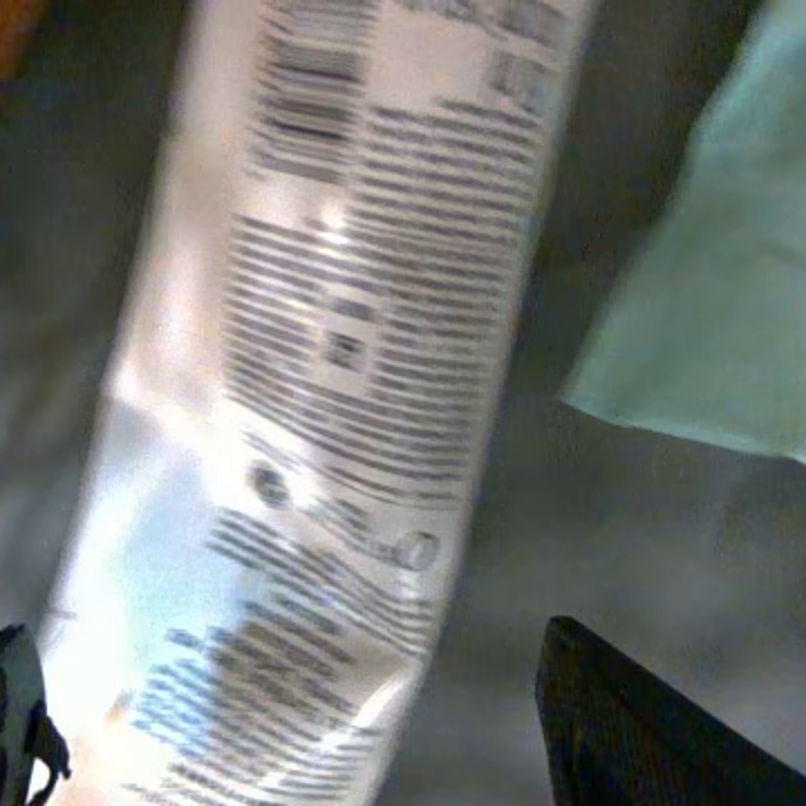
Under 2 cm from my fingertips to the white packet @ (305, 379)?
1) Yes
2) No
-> 2) No
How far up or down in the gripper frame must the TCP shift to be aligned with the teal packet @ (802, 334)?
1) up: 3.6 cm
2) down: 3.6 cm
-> 1) up: 3.6 cm
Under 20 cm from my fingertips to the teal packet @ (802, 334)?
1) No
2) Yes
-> 2) Yes
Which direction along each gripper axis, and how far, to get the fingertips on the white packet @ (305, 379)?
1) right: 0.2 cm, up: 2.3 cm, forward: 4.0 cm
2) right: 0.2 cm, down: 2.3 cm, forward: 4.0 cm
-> 1) right: 0.2 cm, up: 2.3 cm, forward: 4.0 cm
